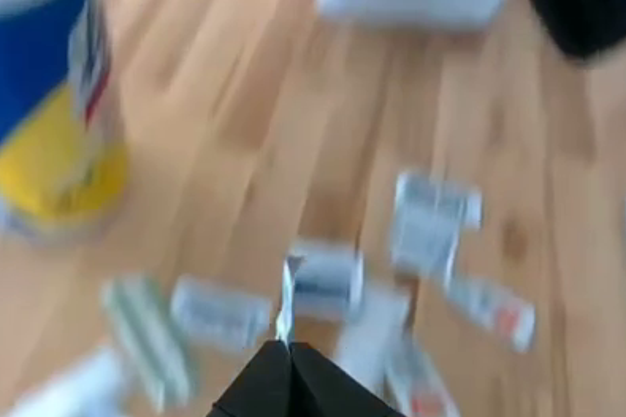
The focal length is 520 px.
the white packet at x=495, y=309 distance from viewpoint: 341 mm.
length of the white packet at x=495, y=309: 60 mm.
